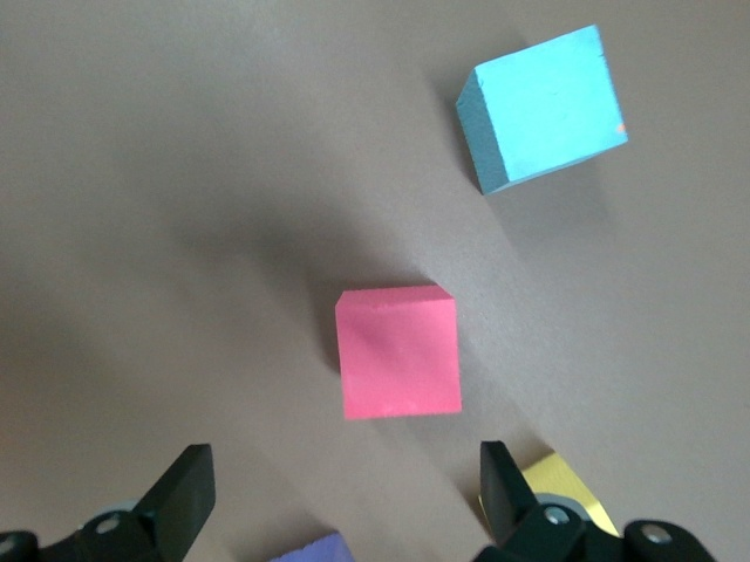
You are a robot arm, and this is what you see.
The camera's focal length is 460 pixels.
Query: If the photo is revealed on screen with a downward wipe, which of the purple block at pixel (329, 545) or the light blue block at pixel (537, 108) shows up first?
Result: the light blue block
Query: If the wrist camera rolled 180 degrees about its lens axis, on which side of the purple block at pixel (329, 545) would the light blue block at pixel (537, 108) appear, left or right?
Result: left
Query: With y growing downward, would a filter keeping objects whose y is smaller than the y of the light blue block at pixel (537, 108) keep the purple block at pixel (329, 545)?
Result: no
Query: If the light blue block at pixel (537, 108) stays put and the purple block at pixel (329, 545) is nudged sideways toward it, is the purple block at pixel (329, 545) nudged left or right?
Result: right
